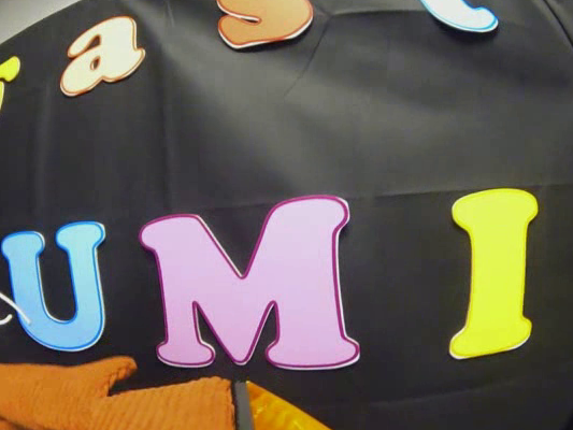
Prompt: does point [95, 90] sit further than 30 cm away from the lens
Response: yes

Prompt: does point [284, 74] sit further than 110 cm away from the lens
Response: no

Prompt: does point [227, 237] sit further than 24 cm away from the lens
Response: yes

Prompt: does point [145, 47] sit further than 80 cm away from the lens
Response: no

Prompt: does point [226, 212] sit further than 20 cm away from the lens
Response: yes

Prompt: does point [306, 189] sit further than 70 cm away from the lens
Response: no

